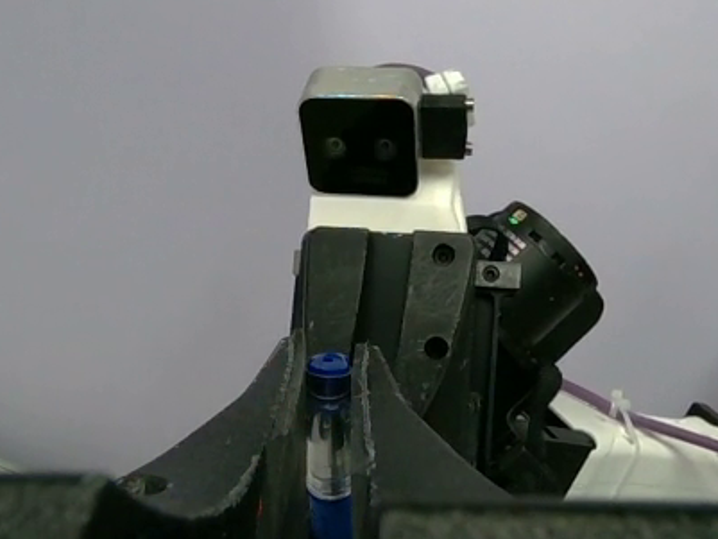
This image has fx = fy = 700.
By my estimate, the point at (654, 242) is 698 millimetres from the camera.
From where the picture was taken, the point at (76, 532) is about 34 millimetres away.
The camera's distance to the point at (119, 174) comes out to 723 millimetres.
